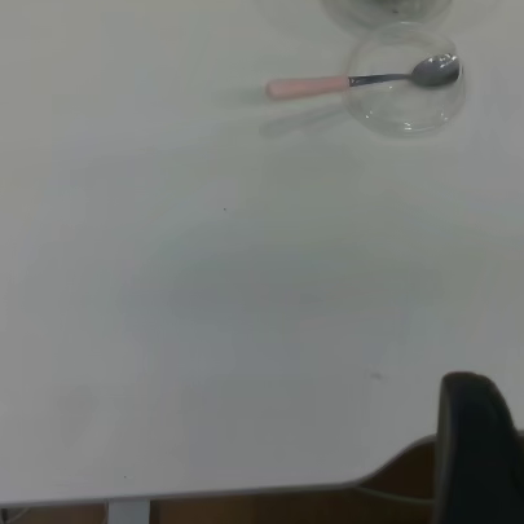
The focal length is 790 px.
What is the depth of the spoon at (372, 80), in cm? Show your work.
True span ≈ 13.4 cm
Edge pixels: (270, 97), (460, 67)
Apparent span = √((460 - 270)² + (97 - 67)²) = 192 px
Depth = focal length × true span / apparent span = 790 × 13.4 / 192 = 55.1 cm
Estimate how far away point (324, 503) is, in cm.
112.9
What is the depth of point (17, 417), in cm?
46.0
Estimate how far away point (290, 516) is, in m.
1.121
